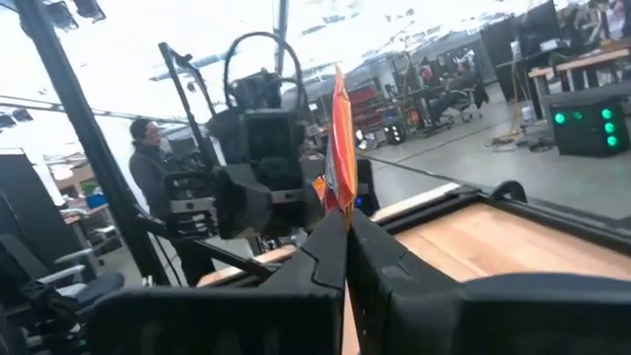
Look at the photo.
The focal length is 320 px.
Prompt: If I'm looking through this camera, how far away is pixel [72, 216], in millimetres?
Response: 3694 millimetres

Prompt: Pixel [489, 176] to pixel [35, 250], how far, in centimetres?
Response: 410.1 centimetres

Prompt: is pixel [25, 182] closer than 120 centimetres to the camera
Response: no

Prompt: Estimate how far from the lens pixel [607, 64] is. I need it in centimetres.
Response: 323.4 centimetres

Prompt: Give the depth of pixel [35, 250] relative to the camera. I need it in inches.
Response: 92.6 inches

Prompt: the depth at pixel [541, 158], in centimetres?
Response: 335.3 centimetres

